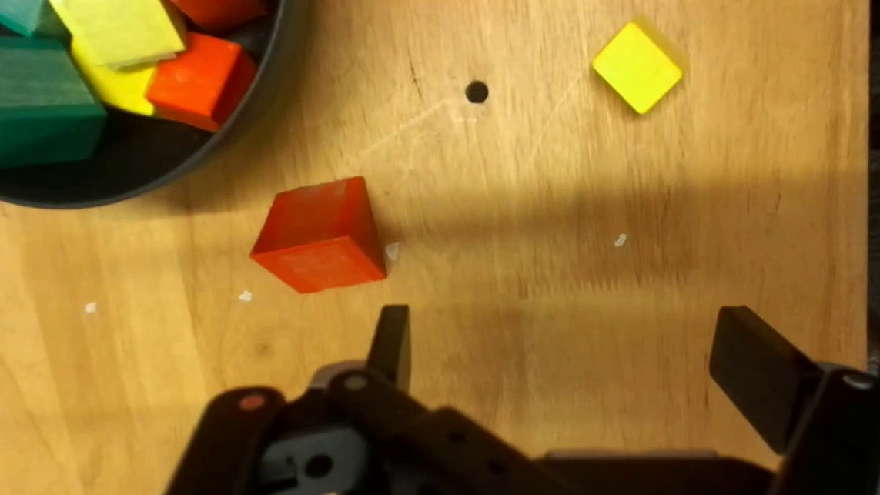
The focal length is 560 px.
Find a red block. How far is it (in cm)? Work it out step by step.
Position in the image: (199, 79)
Endpoints: (187, 124), (214, 37)
Apparent span = sqrt((214 - 187)^2 + (124 - 37)^2) = 91 px
Real span: about 3.5 cm
Distance = focal length * real span / apparent span = 560 * 3.5 / 91 = 21.5 cm
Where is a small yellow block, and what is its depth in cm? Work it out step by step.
Position in the image: (637, 68)
Endpoints: (612, 38), (667, 93)
Apparent span = sqrt((667 - 612)^2 + (93 - 38)^2) = 78 px
Real span: about 2.9 cm
Distance = focal length * real span / apparent span = 560 * 2.9 / 78 = 20.8 cm
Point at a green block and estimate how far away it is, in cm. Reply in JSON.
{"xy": [35, 115], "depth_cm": 19.5}
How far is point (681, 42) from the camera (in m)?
0.223
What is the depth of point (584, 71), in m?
0.228
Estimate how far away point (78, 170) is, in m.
0.216
